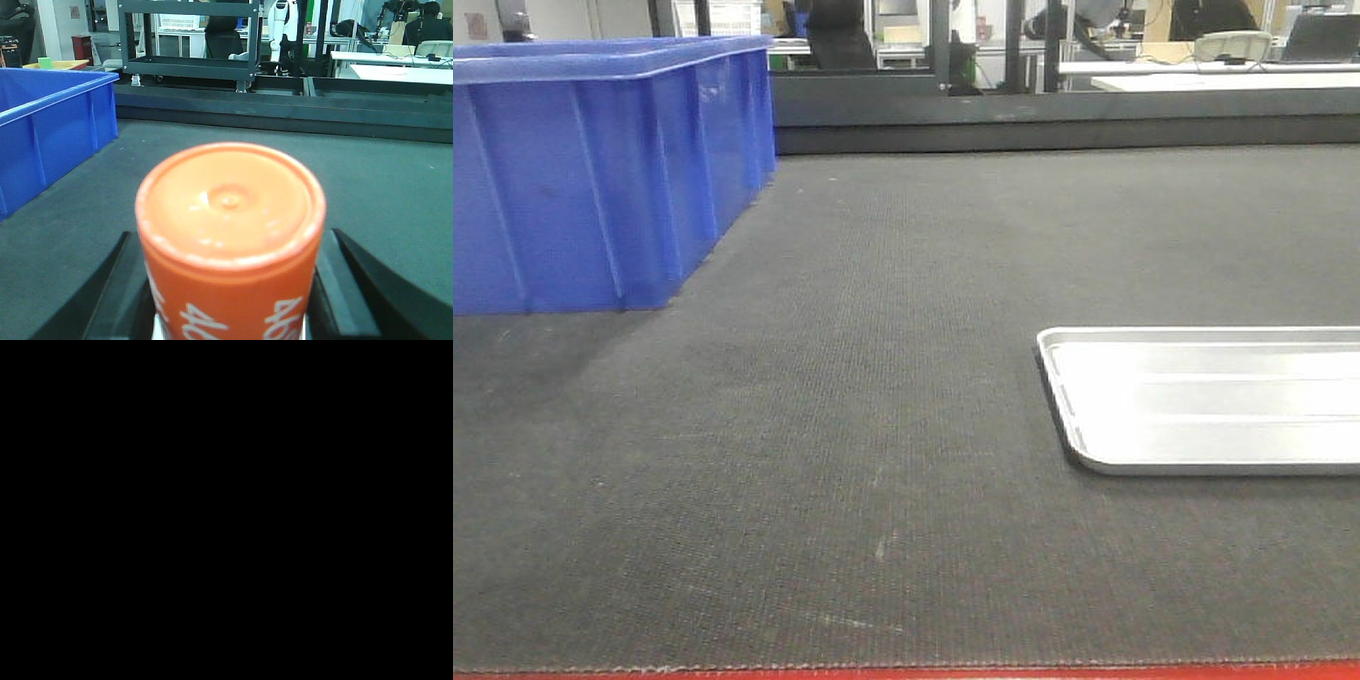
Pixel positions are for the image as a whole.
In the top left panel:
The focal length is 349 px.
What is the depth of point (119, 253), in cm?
9.8
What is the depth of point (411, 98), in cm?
165.0
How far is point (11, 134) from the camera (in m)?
0.575
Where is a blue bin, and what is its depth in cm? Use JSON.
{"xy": [42, 120], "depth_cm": 64.6}
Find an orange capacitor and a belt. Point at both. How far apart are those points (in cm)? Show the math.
Orange capacitor: pixel (230, 227), depth: about 8.2 cm
Belt: pixel (396, 184), depth: about 73.1 cm
Difference in the image plane: about 35.3 cm
Depth difference = 73.1 - 8.2 = 64.9 cm
Total distance = sqrt(difference in the image plane^2 + depth difference^2) = sqrt(35.3^2 + 64.9^2) = 73.9 cm
